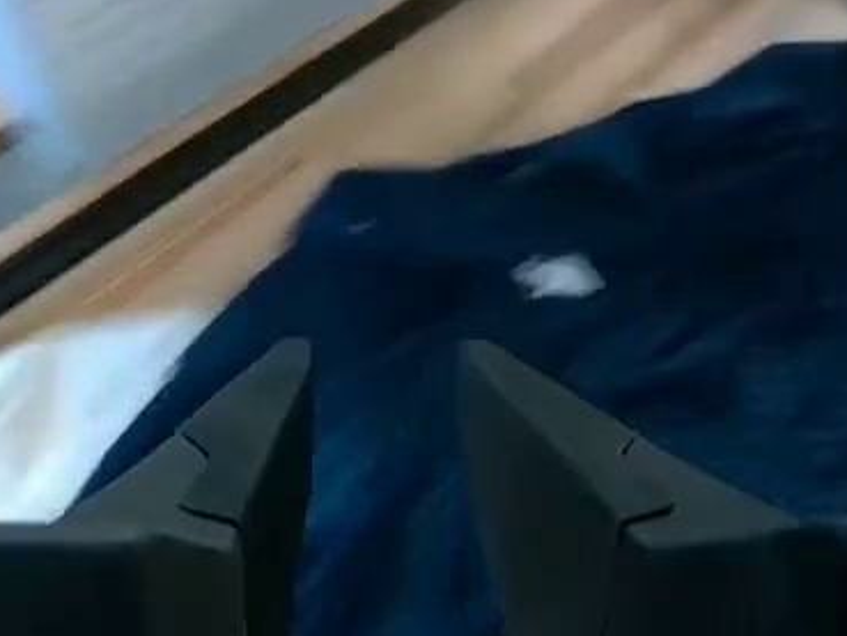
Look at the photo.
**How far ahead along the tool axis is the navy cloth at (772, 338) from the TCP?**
About 0.304 m, forward only.

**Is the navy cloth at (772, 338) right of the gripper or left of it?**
Easy: right.

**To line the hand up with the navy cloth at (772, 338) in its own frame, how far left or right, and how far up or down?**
The gripper should go 0.257 m to the right and 0.146 m down.

